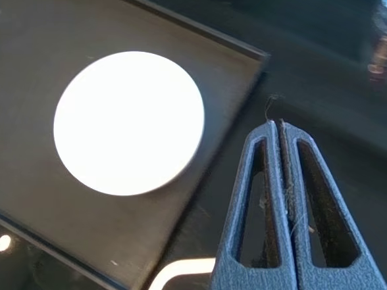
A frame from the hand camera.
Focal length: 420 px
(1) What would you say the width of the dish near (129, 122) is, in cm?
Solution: ~12.4 centimetres
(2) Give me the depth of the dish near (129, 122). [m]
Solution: ~0.369 metres
